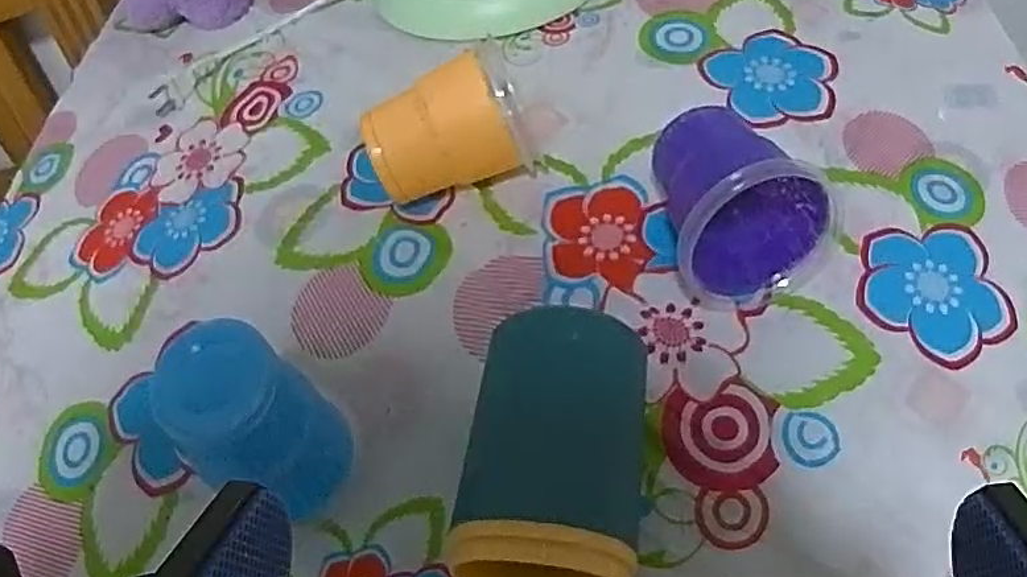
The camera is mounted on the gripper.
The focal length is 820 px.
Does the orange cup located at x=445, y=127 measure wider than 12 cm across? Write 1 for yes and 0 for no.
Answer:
0
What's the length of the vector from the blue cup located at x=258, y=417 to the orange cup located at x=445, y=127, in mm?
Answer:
179
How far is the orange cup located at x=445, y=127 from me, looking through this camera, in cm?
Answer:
39.2
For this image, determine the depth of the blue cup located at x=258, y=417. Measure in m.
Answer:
0.269
